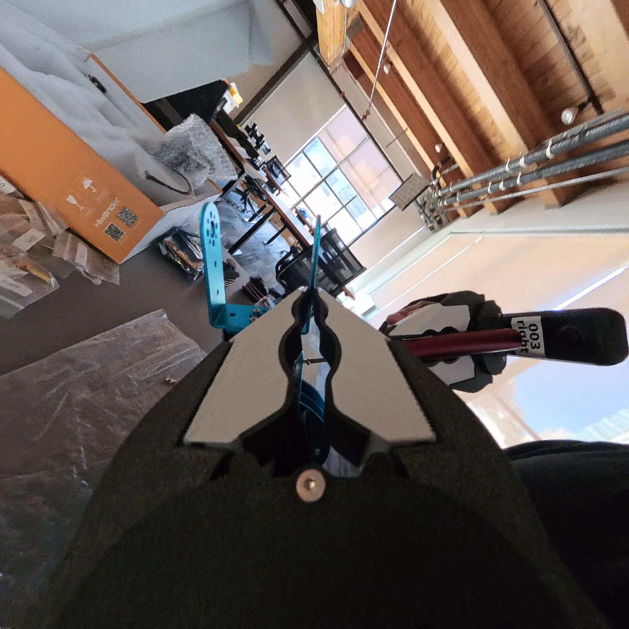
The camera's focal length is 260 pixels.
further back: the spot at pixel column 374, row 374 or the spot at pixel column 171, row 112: The spot at pixel column 171, row 112
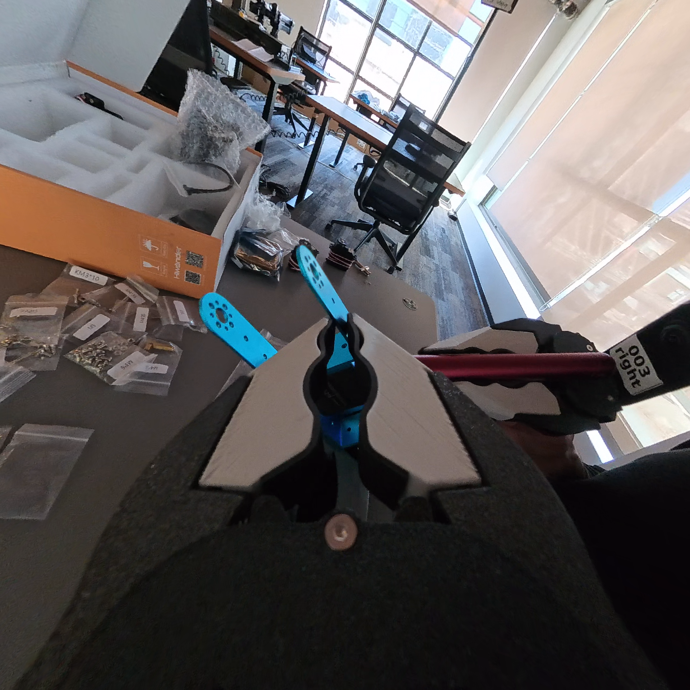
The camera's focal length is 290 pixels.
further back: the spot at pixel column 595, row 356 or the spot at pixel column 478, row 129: The spot at pixel column 478, row 129
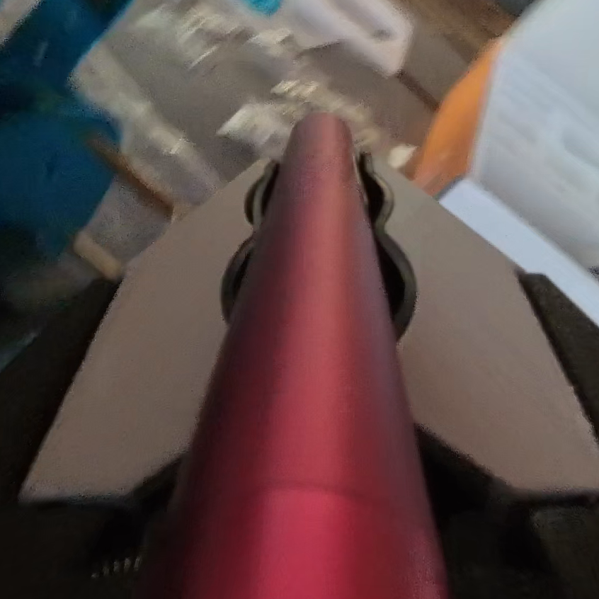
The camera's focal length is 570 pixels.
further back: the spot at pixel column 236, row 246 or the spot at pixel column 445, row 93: The spot at pixel column 445, row 93
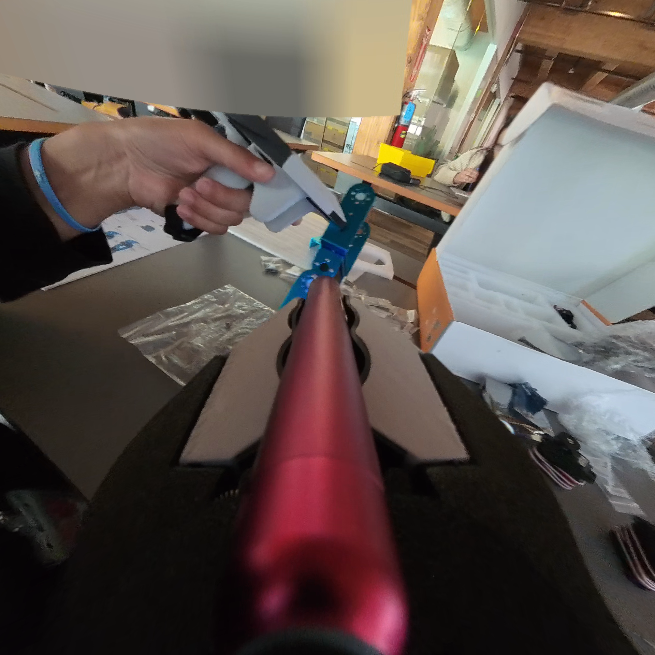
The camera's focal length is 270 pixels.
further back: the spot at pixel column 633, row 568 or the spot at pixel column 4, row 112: The spot at pixel column 4, row 112
